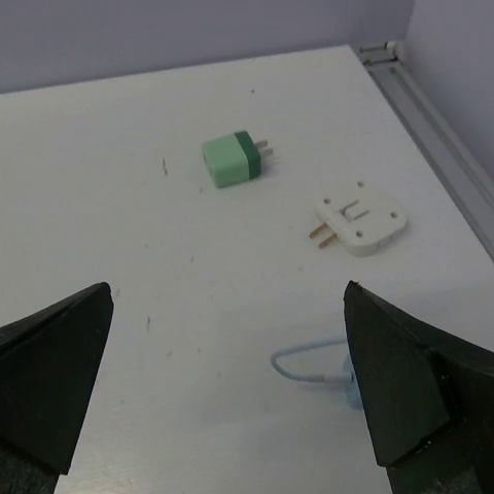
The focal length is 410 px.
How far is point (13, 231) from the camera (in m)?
0.348
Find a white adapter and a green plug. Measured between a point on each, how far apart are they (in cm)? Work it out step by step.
White adapter: pixel (365, 218), depth ~ 32.0 cm
Green plug: pixel (233, 159), depth ~ 35.2 cm
Offset in the image plane ~ 11.9 cm
Depth offset = 35.2 - 32.0 = 3.2 cm
Total distance = sqrt(offset in the image plane**2 + depth offset**2) = sqrt(11.9**2 + 3.2**2) = 12.3 cm
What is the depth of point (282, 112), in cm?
42.7
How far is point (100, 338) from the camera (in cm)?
14.0
